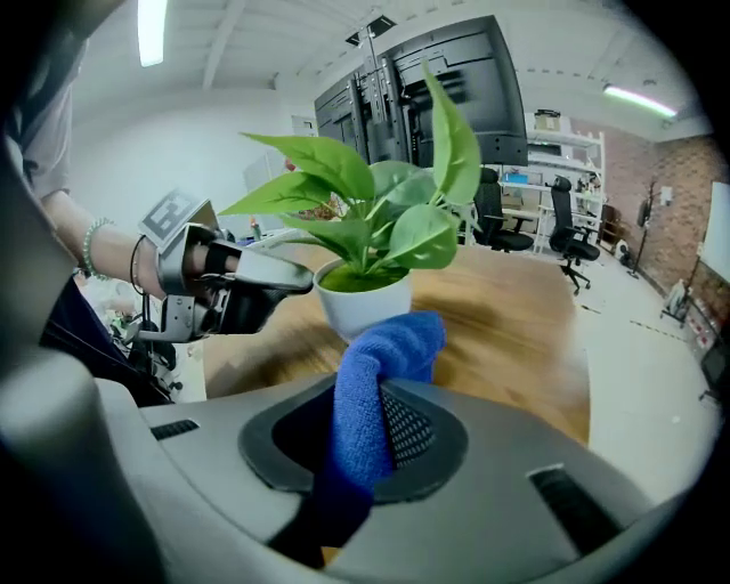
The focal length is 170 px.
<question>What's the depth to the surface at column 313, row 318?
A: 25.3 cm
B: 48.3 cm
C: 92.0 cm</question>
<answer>A</answer>
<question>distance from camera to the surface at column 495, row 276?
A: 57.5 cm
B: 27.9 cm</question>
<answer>B</answer>
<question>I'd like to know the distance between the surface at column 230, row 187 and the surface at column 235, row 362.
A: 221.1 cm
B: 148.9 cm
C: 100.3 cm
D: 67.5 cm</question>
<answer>A</answer>
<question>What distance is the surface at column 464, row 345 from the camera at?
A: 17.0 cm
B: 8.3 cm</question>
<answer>A</answer>
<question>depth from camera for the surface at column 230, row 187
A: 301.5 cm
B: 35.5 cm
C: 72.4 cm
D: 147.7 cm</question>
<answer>D</answer>
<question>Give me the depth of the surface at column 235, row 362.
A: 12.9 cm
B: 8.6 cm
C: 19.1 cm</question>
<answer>C</answer>
